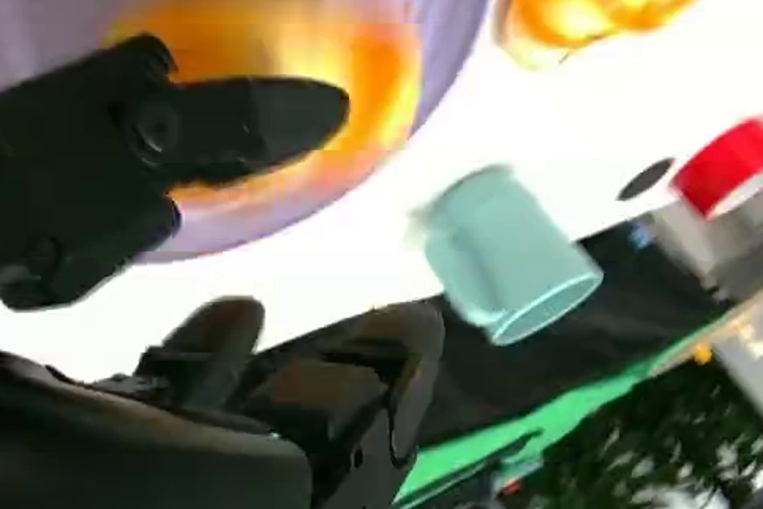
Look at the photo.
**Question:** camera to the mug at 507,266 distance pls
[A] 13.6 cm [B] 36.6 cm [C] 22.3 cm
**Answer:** B

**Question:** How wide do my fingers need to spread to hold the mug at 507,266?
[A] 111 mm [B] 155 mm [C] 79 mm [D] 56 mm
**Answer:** C

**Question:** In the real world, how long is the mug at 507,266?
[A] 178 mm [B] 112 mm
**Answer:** B

